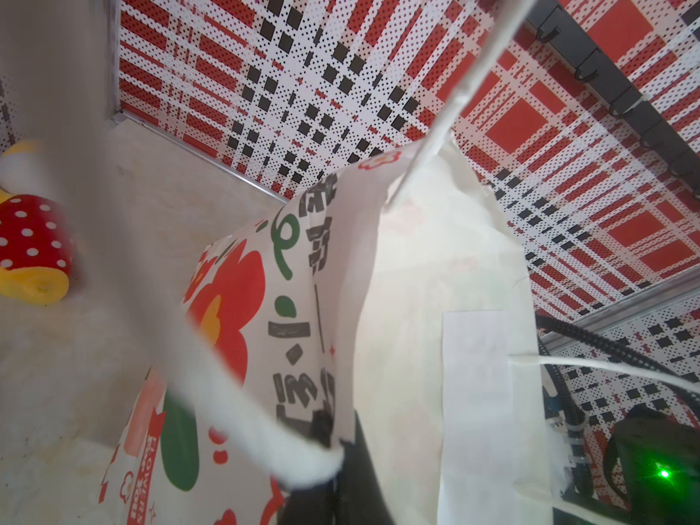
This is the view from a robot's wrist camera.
**the surface at <57, 395> vs the surface at <524, 23>, which is further away**
The surface at <524, 23>

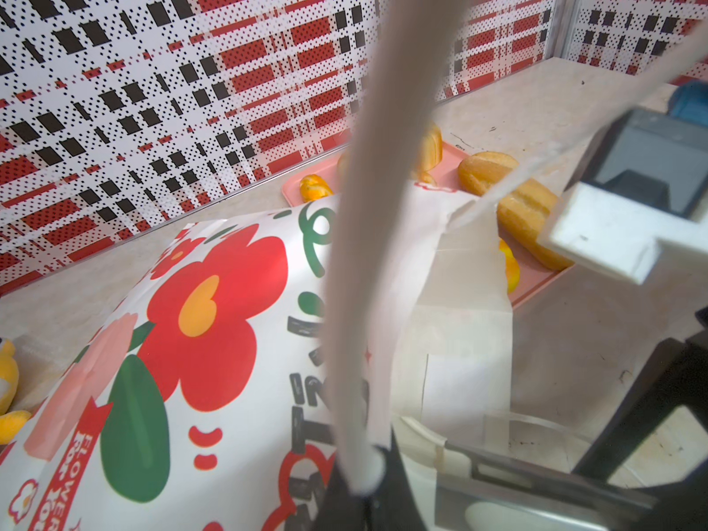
**the surface at <183, 477> vs the surface at <221, 319>, which is further away**
The surface at <221, 319>

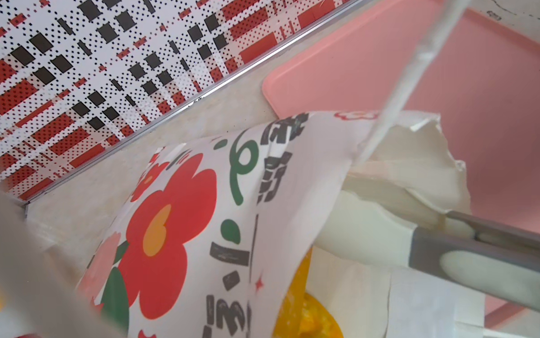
**the surface at <200, 62> vs the surface at <503, 119>, which is further away**
The surface at <200, 62>

